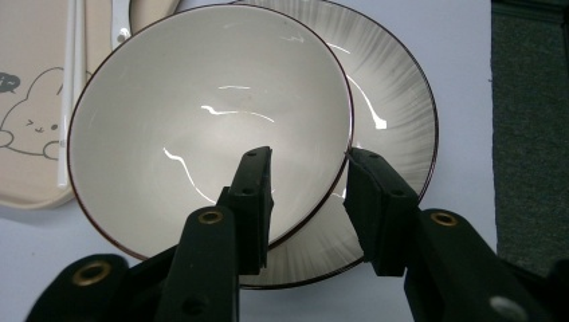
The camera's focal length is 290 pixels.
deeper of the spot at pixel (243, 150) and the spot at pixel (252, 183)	The spot at pixel (243, 150)
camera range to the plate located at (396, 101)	7 inches
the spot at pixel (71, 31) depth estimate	9 inches
